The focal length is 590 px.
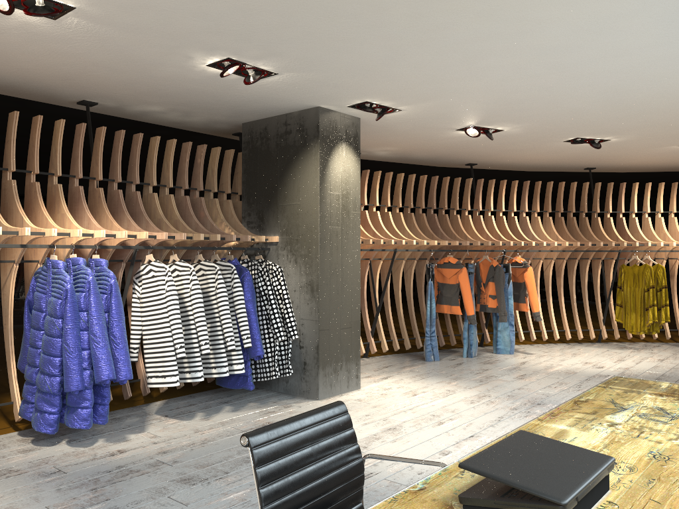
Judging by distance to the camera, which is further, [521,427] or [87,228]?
[87,228]

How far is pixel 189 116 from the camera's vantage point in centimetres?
600

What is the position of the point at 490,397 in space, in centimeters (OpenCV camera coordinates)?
(145, 147, 564)

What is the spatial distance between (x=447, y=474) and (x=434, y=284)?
256 inches

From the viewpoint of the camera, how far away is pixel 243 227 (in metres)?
6.21

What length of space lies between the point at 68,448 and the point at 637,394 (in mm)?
3662

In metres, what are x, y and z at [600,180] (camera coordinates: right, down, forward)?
(5.35, -1.31, 12.07)

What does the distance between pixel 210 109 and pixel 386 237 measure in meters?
3.08

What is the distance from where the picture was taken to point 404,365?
23.9ft

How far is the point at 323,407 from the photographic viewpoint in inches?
76.3

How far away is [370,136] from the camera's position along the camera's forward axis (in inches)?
274

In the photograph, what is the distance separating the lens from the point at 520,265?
8.21m

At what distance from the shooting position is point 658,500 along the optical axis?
1460mm

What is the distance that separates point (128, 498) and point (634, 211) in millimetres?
8576

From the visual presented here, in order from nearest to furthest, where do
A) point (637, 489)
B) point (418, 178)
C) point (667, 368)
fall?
1. point (637, 489)
2. point (667, 368)
3. point (418, 178)

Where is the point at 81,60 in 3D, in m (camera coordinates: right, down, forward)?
(-1.87, -1.34, 4.27)

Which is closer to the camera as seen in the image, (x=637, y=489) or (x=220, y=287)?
(x=637, y=489)

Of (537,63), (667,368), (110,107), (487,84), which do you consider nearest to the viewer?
(537,63)

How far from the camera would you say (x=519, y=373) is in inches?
267

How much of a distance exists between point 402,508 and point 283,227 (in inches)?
180

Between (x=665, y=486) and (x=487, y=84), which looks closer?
(x=665, y=486)

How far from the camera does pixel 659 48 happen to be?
4.02 metres

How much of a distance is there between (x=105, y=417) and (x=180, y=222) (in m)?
2.02
